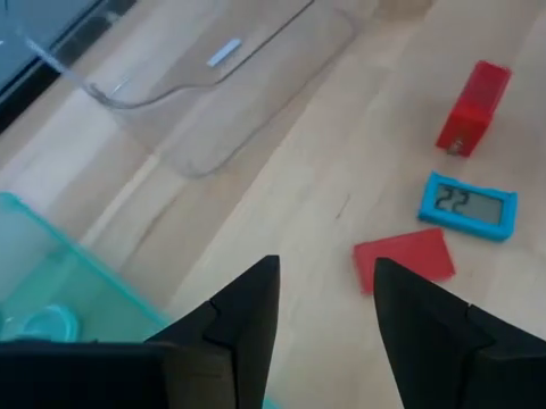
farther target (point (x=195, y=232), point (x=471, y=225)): point (x=195, y=232)
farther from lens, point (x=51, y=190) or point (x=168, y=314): point (x=51, y=190)
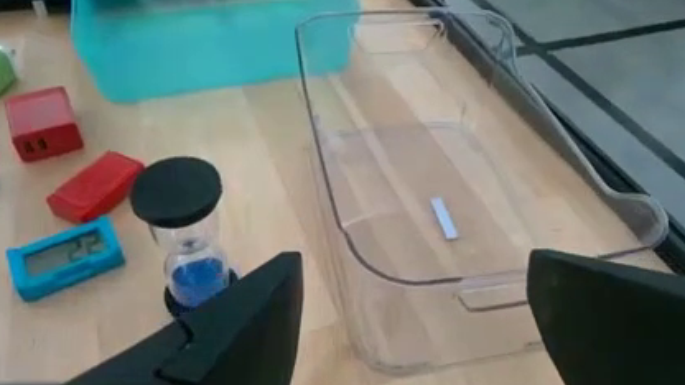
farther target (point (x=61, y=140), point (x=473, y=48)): point (x=473, y=48)
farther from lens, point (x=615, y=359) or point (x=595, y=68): point (x=595, y=68)
